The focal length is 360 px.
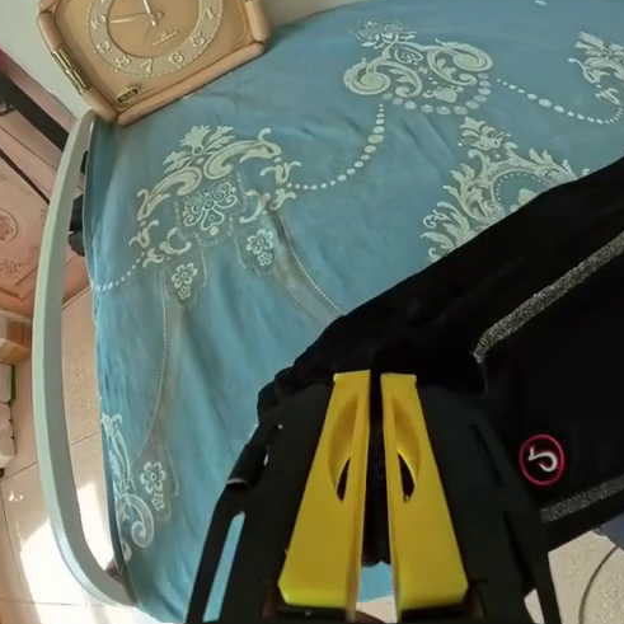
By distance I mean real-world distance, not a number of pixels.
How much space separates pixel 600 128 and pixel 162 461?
0.855 m

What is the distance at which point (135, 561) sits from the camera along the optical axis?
1.258ft

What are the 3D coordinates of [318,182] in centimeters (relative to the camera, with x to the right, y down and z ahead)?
(0.5, -19.5, 52.9)

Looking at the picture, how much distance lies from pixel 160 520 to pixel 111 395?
0.205m

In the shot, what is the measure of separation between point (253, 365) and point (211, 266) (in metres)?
0.175

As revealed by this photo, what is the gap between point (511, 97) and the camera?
0.504 m

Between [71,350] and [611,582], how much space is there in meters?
2.391

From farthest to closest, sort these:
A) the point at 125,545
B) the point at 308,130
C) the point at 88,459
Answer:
the point at 88,459
the point at 308,130
the point at 125,545

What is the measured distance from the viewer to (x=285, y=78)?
66.5cm

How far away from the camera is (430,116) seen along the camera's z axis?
20.71 inches

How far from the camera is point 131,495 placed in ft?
1.410

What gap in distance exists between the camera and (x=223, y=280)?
511 mm

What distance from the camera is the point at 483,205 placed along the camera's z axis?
0.441 metres

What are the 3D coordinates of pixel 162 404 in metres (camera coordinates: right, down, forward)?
(-0.212, 0.119, 0.467)

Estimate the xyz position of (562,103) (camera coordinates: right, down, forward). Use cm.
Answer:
(40.5, -39.3, 47.6)

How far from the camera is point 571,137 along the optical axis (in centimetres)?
44.8

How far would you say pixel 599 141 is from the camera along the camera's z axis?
0.434 m

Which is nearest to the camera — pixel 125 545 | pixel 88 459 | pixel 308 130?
pixel 125 545

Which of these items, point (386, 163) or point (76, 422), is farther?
point (76, 422)

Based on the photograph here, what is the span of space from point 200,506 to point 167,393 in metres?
0.160

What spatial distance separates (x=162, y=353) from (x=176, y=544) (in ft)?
0.863

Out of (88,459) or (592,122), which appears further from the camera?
(88,459)

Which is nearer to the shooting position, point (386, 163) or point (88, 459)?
point (386, 163)
